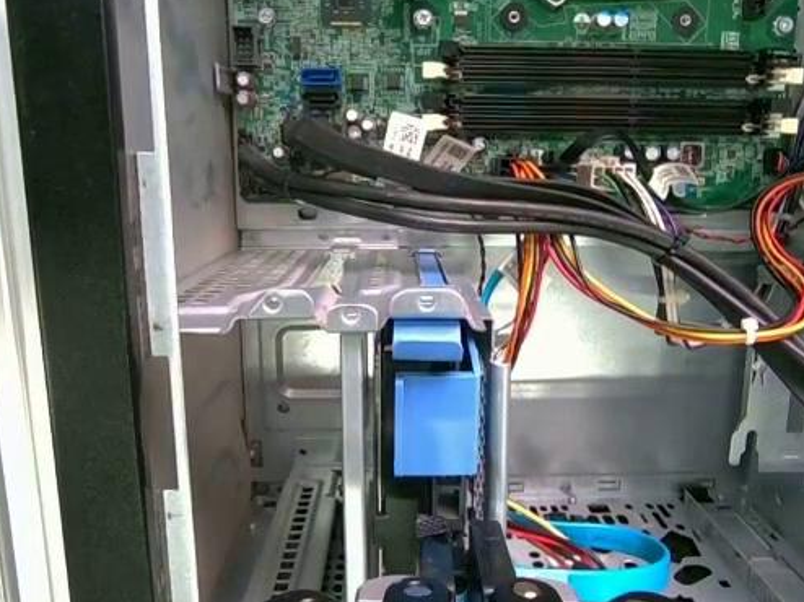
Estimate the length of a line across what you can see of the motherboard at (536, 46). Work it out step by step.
Real span ~ 24.6 cm
Edges: (233, 46), (793, 46)
Span in the image = 793 - 233 = 560 px
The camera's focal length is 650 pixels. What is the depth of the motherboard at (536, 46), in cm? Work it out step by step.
Distance = focal length * real span / span in the image = 650 * 24.6 / 560 = 28.6 cm
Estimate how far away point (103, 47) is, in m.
0.126
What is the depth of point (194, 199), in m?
0.240
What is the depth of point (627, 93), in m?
0.284
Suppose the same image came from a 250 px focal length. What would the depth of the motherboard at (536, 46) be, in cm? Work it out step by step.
Distance = focal length * real span / span in the image = 250 * 24.6 / 560 = 11.0 cm
